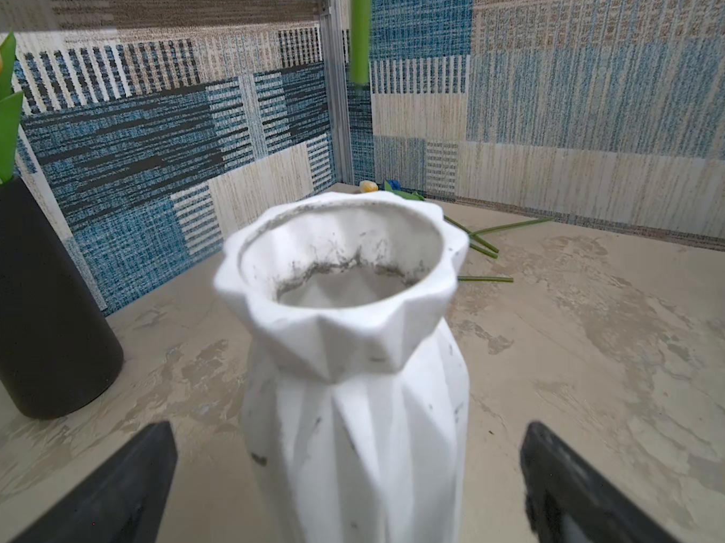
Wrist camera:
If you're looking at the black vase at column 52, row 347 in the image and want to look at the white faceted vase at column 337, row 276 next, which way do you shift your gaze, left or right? right
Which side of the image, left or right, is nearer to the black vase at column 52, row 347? left
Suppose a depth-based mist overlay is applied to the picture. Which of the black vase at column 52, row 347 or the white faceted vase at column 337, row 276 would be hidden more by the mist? the black vase
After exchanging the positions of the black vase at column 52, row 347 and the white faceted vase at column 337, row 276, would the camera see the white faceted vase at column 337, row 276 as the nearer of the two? no
